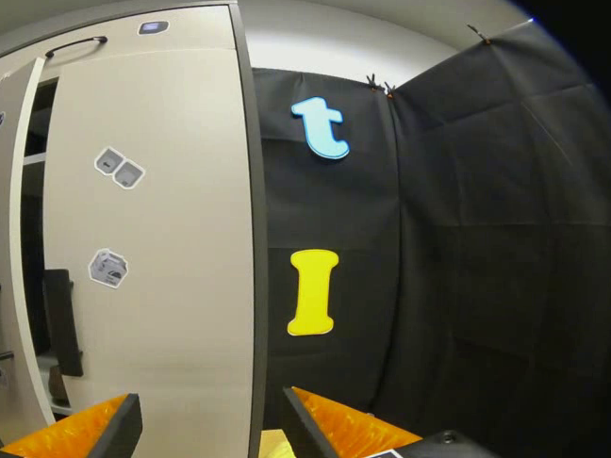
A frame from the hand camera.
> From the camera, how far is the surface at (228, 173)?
~13 inches
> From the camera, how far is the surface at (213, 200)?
~13 inches
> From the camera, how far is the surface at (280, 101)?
~43 inches
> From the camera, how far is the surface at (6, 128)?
~7 inches
